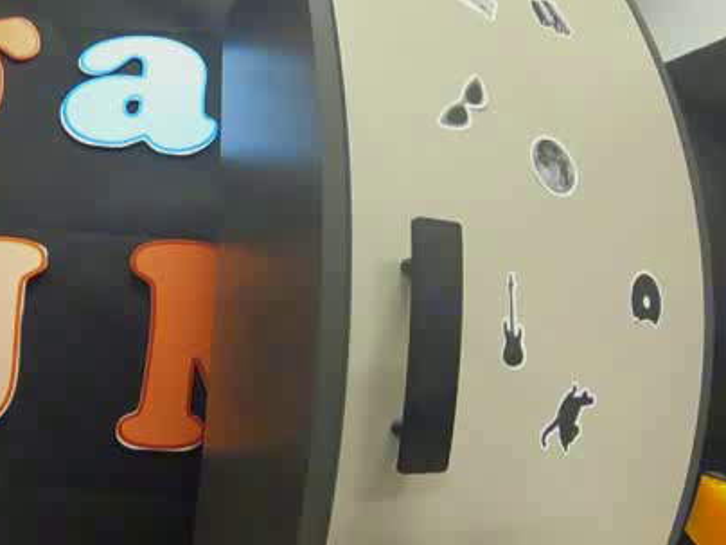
* **the handle seen at (x=428, y=346) to the point at (x=455, y=151) straight line:** 14 centimeters
* **range delta the point at (x=412, y=87) minus the point at (x=331, y=441):** 6 centimeters
* **estimated 3D distance, the point at (x=331, y=441) to the point at (x=385, y=308):** 9 centimeters
* **which nearer the handle seen at (x=428, y=346) or the dark side panel seen at (x=259, y=373):** the handle
* **the point at (x=455, y=151) depth (from camera):** 36 centimeters
* **farthest of the point at (x=385, y=308) and the point at (x=182, y=529):** the point at (x=182, y=529)
* **camera-to-point at (x=38, y=15) distance:** 73 centimeters
